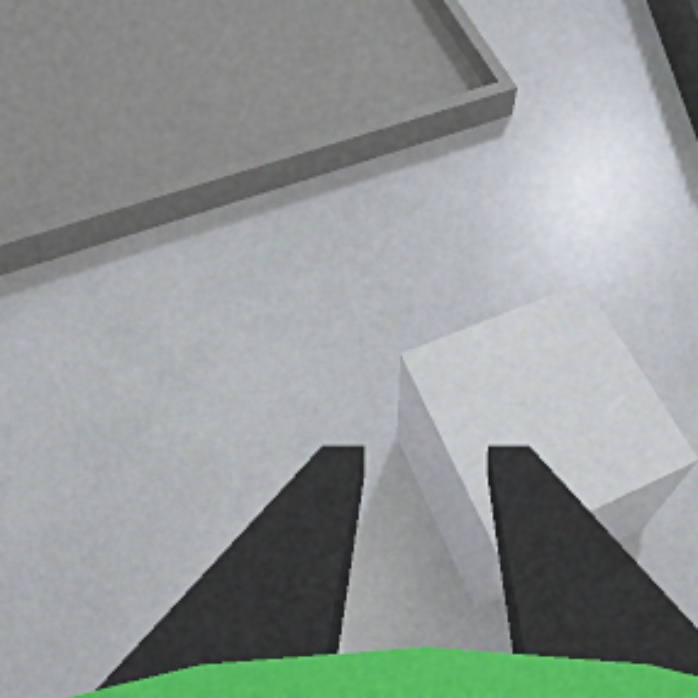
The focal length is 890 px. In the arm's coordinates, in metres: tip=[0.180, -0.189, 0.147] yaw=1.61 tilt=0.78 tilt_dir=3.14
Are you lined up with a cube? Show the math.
Cube: pixel (545, 403)
Where the gripper would land if lowered straight down: (411, 575)
Error right in the image: about 0.025 m
Error up in the image: about 0.022 m
Image right, in the arm's axes = (cos(yaw), sin(yaw)) = (cos(1.61), sin(1.61)) = (-0.039, 0.999)
Image up, in the arm's axes = (-sin(yaw), cos(yaw)) = (-0.999, -0.039)
Move = error right * image right + error up * image up = 0.025 * (-0.039, 0.999) + 0.022 * (-0.999, -0.039) = (-0.023, 0.024) m
Target = tip + move = (0.180, -0.189) + (-0.023, 0.024) = (0.157, -0.165) m
Distance to move = sqrt((-0.023)^2 + 0.024^2) = 0.033 m
Lined up (within 0.02 m)? 0.033 >= 0.02, so no
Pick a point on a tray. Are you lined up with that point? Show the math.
Tray: pixel (111, 54)
Where the gripper would land if lowered straight down: (411, 575)
Error right in the image: about -0.097 m
Error up in the image: about 0.156 m
Image right, in the arm's axes = (cos(yaw), sin(yaw)) = (cos(1.61), sin(1.61)) = (-0.039, 0.999)
Image up, in the arm's axes = (-sin(yaw), cos(yaw)) = (-0.999, -0.039)
Move = error right * image right + error up * image up = -0.097 * (-0.039, 0.999) + 0.156 * (-0.999, -0.039) = (-0.152, -0.103) m
Target = tip + move = (0.180, -0.189) + (-0.152, -0.103) = (0.028, -0.292) m
Distance to move = sqrt((-0.152)^2 + (-0.103)^2) = 0.184 m
Lined up (within 0.02 m)? 0.184 >= 0.02, so no
